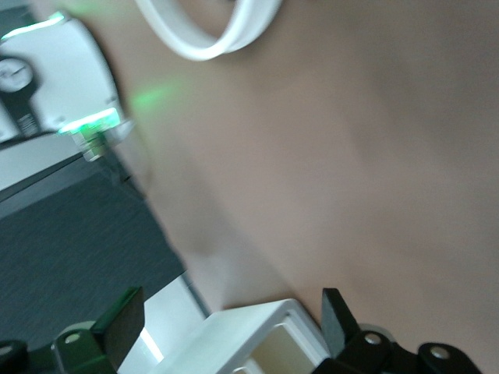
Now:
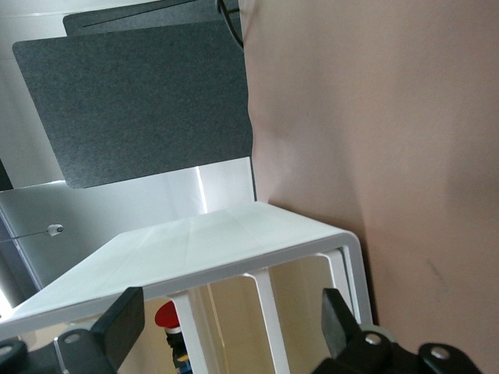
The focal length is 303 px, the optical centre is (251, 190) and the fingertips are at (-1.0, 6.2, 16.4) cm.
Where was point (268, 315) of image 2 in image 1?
out of view
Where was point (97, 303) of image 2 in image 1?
out of view
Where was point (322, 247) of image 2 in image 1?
[276, 319]
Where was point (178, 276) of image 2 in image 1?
out of view
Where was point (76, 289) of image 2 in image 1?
out of view
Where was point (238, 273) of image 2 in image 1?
[230, 372]
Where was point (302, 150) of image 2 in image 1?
[230, 258]
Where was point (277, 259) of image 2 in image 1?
[252, 344]
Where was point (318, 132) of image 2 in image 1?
[235, 242]
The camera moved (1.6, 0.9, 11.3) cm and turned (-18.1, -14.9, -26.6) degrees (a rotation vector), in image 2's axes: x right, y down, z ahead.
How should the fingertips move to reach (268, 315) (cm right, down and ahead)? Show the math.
Match in image 1: out of view, so can't triangulate
Depth by eye ≈ 24.7 cm
Right of the camera = (x - centre x) · depth / focal length = (268 - 251) · 24.7 / 303 = 1.4 cm
Down from the camera = (y - centre y) · depth / focal length = (315 - 190) · 24.7 / 303 = 10.2 cm
From the fingertips = (right, down, depth) - fingertips = (1.4, 10.2, 24.7) - (-1.0, 6.2, 16.4) = (2.4, 4.0, 8.3) cm
Between the fingers? no
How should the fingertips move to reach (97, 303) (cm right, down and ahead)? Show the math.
Match in image 1: out of view, so can't triangulate
Depth by eye ≈ 21.8 cm
Right of the camera ≈ -11.3 cm
Down from the camera ≈ 8.2 cm
From the fingertips = (right, down, depth) - fingertips = (-11.3, 8.2, 21.8) - (-1.0, 6.2, 16.4) = (-10.3, 2.0, 5.4) cm
Between the fingers? no
